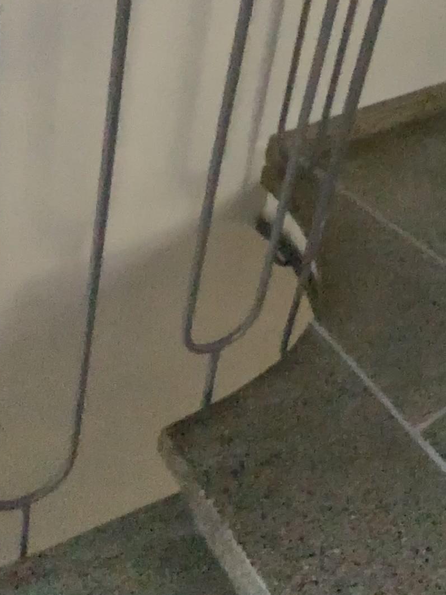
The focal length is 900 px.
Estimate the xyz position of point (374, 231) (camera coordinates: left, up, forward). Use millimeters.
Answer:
(-309, 134, 1817)

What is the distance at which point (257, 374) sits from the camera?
154 cm

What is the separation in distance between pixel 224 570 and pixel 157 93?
86 centimetres

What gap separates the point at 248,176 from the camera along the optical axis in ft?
6.50

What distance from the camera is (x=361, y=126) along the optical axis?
7.00 ft

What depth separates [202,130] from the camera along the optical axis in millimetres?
1790

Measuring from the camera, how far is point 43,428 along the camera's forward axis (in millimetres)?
2014

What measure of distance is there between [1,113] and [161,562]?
732 millimetres

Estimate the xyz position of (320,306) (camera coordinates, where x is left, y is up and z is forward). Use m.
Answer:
(-0.18, -0.02, 1.62)

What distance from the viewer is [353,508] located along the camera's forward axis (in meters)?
1.30

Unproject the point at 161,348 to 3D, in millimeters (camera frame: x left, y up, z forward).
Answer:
(142, -116, 2117)

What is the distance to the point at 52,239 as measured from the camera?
1.71m

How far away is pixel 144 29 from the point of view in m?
1.58

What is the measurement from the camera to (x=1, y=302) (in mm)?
1688
